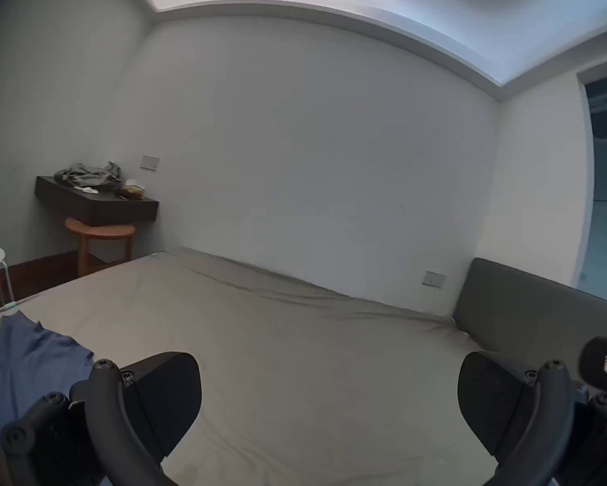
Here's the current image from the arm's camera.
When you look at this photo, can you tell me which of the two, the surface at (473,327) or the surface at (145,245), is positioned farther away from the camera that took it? The surface at (145,245)
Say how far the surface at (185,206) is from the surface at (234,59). 1.07 m
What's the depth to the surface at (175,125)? 1.31 m
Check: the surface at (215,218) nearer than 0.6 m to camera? No
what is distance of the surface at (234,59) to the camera 1.23 m
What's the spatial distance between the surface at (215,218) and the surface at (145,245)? 0.63 m
